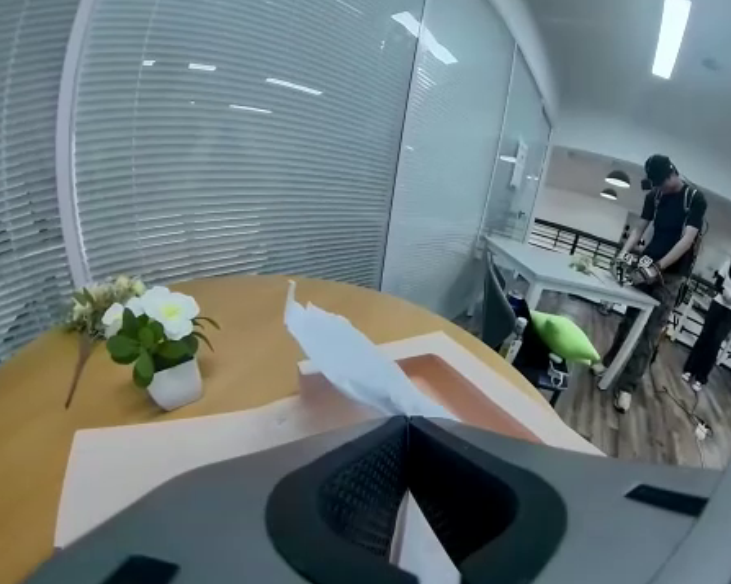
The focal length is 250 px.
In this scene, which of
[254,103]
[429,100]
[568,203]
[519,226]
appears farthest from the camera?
[568,203]

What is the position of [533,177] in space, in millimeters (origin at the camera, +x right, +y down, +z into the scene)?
(2119, -1514, 2574)

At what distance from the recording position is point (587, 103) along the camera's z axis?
7.168ft

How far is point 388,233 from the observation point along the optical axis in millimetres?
1156

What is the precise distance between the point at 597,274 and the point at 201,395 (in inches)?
82.47

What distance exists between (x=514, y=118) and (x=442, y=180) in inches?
49.82

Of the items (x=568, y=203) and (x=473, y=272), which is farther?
(x=568, y=203)

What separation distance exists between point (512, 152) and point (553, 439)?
2.47m

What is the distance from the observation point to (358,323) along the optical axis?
51.9cm

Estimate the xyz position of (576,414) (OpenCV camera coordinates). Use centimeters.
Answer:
(125.2, 75.2, 106.9)

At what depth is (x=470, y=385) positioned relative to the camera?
28.4 cm

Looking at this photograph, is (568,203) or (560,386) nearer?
(560,386)

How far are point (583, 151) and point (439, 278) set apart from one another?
3.40m

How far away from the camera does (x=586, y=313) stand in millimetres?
2459

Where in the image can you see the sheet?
(347,357)

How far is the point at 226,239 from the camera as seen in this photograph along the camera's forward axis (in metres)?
0.70

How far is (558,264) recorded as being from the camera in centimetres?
133.7

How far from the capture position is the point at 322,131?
765 mm
